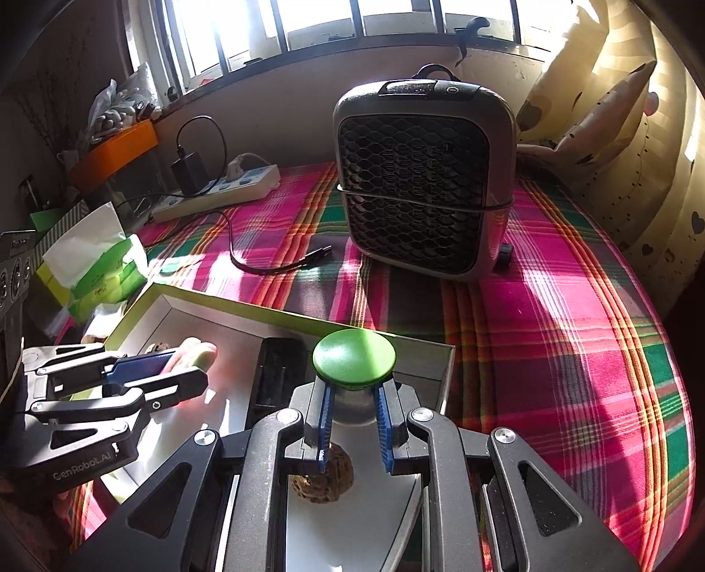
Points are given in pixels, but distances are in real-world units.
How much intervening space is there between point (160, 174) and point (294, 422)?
71.7 centimetres

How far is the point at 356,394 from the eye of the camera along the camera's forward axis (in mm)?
97

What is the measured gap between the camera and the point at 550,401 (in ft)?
0.37

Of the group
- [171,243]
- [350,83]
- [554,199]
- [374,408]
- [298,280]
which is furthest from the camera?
[350,83]

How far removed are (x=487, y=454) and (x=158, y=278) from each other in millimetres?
338

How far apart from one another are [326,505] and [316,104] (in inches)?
20.86

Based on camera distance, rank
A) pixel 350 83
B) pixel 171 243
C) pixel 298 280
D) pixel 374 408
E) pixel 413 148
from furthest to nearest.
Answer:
pixel 350 83, pixel 171 243, pixel 298 280, pixel 413 148, pixel 374 408

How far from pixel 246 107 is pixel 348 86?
0.668 feet

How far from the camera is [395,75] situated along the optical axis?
0.33 meters

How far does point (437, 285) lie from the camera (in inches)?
7.32

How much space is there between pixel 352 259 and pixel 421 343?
0.12 m

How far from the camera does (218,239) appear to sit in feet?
0.94

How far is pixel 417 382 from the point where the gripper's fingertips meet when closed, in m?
0.04

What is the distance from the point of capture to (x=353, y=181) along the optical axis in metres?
0.17

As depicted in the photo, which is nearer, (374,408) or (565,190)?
(374,408)

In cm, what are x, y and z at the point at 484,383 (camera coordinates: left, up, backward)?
(-7.5, -4.9, -13.2)

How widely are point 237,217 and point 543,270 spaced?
1.130 ft

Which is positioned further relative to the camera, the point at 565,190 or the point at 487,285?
the point at 565,190

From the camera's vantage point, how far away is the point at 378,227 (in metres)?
0.18

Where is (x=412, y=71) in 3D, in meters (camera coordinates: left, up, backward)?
(-0.102, 0.366, -0.323)

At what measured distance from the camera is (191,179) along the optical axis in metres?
0.36

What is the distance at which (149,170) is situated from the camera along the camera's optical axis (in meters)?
0.47

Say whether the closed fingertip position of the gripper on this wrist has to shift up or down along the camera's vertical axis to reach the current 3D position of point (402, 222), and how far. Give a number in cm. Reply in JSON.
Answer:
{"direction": "up", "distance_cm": 8.3}

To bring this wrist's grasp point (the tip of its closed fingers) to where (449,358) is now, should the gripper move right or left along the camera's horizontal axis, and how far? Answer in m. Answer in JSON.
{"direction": "right", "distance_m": 0.043}

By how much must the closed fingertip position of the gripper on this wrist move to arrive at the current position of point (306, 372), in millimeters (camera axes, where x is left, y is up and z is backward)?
(25, -5, -12)

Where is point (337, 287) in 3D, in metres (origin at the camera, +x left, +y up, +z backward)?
(0.009, 0.006, -0.200)

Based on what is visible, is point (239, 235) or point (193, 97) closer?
point (239, 235)
